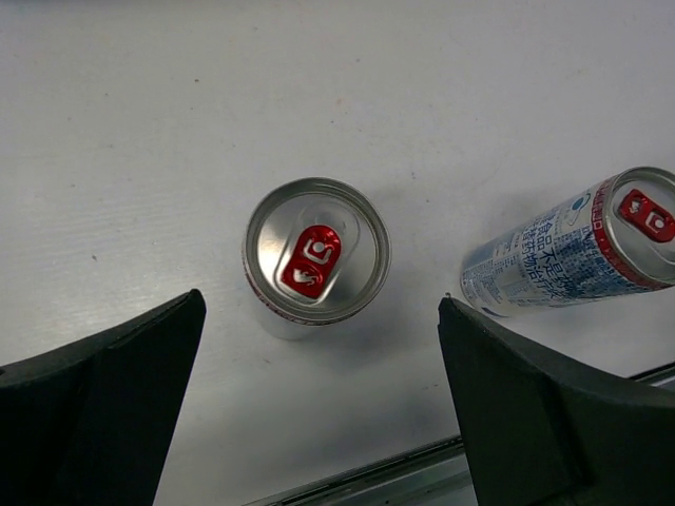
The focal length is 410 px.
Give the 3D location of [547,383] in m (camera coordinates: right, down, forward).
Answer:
(0.038, 0.023, 0.074)

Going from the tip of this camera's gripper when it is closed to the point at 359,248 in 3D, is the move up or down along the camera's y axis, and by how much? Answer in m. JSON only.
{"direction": "up", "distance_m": 0.020}

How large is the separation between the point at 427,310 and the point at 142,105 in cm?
24.4

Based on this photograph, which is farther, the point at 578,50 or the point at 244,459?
the point at 578,50

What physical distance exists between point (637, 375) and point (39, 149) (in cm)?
44.6

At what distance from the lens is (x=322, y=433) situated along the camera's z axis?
0.837 ft

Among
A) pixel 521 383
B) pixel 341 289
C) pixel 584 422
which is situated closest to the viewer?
pixel 584 422

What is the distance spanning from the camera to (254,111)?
11.79 inches

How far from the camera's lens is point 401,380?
27.2 centimetres

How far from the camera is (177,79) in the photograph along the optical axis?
0.295m

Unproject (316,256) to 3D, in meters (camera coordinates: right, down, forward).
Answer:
(-0.007, 0.000, 0.144)

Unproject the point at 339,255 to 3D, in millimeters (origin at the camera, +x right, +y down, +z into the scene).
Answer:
(1, 0, 146)

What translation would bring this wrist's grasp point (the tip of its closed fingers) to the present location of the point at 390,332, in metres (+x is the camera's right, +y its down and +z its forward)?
(0.043, 0.034, 0.129)

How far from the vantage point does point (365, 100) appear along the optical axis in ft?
1.044

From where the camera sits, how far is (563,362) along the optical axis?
0.088 meters

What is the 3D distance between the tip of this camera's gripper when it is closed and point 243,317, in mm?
128

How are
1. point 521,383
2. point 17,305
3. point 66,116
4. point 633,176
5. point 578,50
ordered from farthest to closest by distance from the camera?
point 578,50, point 66,116, point 17,305, point 633,176, point 521,383

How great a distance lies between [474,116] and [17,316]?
347 mm

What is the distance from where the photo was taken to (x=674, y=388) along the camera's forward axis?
29.7 cm

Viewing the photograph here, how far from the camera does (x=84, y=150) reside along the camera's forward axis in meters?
0.271

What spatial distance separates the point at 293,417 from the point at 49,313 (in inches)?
6.30

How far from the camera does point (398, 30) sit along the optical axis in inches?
13.38

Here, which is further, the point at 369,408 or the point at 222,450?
the point at 369,408

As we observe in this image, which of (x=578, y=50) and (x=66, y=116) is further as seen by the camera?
(x=578, y=50)

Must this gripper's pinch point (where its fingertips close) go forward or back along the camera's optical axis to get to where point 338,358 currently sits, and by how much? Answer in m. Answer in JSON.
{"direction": "forward", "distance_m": 0.118}

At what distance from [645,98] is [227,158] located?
374 mm
